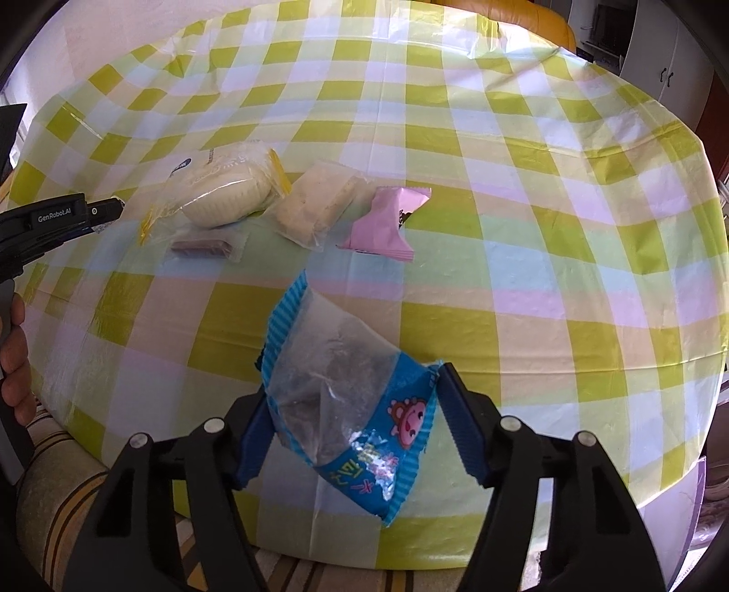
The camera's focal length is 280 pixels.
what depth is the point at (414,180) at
20.6 cm
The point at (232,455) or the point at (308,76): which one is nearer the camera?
the point at (232,455)
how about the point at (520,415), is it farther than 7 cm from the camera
yes
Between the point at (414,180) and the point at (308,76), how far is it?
27.1 cm
